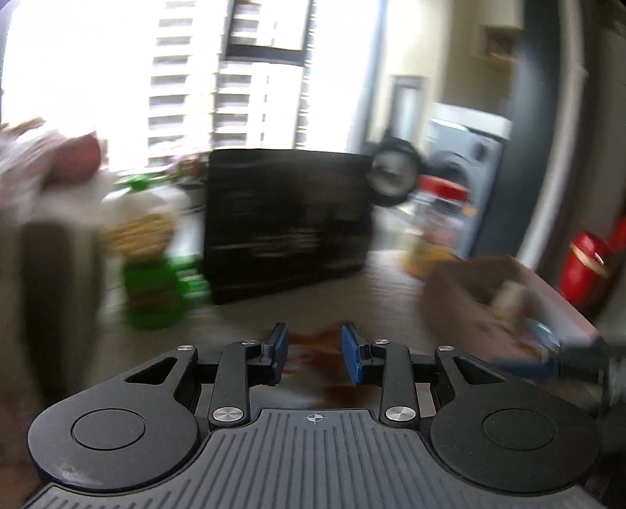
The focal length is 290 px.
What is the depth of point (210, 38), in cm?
170.6
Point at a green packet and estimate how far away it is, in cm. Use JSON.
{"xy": [150, 282], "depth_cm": 25.4}
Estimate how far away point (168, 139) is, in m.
2.020
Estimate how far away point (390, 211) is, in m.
2.386
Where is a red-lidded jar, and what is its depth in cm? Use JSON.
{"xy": [439, 219], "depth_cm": 38.6}
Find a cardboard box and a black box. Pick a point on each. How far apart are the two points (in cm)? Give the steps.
Cardboard box: at (504, 309), depth ≈ 30.4 cm
Black box: at (287, 225), depth ≈ 32.3 cm
Gap across the image ≈ 28.4 cm
Depth gap = 32.3 - 30.4 = 1.9 cm
Straight-line distance = sqrt(gap across the image^2 + depth gap^2) = sqrt(28.4^2 + 1.9^2) = 28.5 cm
